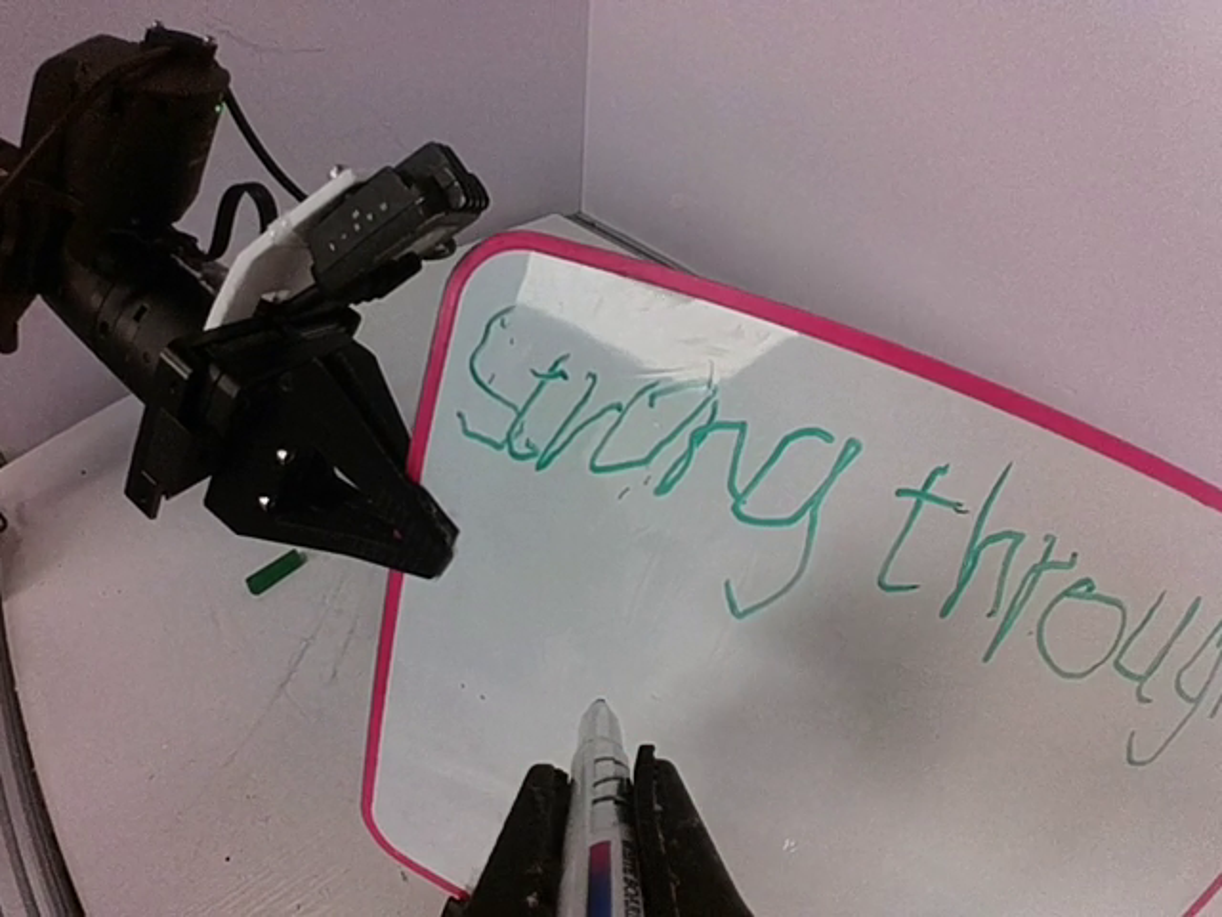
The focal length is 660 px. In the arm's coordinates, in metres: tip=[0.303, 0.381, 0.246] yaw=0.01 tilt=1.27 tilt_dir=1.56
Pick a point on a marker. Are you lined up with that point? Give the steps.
Marker: at (590, 786)
Spot straight below the gripper: (611, 790)
Error right in the picture ≈ -0.003 m
Error up in the picture ≈ -0.002 m
Picture right, in the arm's axes = (cos(yaw), sin(yaw)) = (cos(0.01), sin(0.01)) = (1.000, 0.010)
Picture up, in the arm's axes = (-sin(yaw), cos(yaw)) = (-0.010, 1.000)
Move = error right · picture right + error up · picture up = -0.003 · (1.000, 0.010) + (-0.002) · (-0.010, 1.000) = (-0.003, -0.002) m
Goal = tip + move = (0.303, 0.381) + (-0.003, -0.002) = (0.300, 0.379) m
Length of the move = √((-0.003)² + (-0.002)²) = 0.004 m
Lined up (within 0.02 m)? 0.004 < 0.02, so yes
